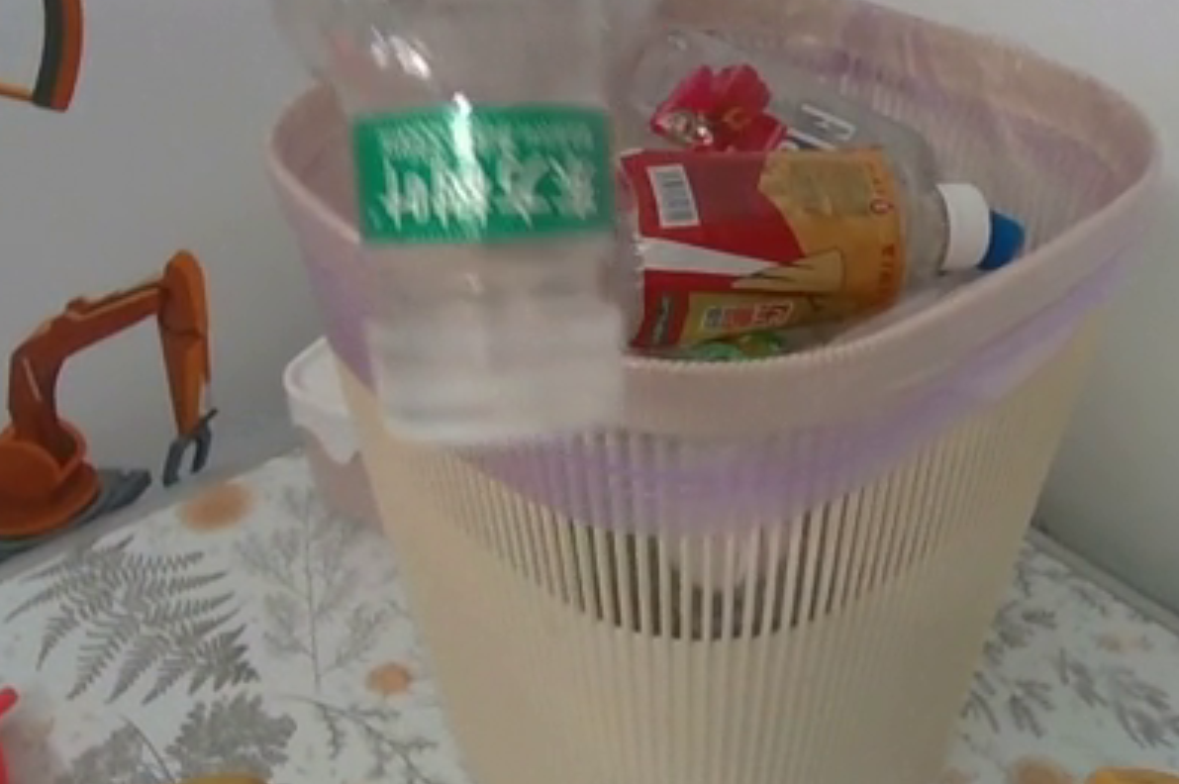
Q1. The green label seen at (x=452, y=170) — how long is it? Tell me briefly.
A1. That's around 1.5 in.

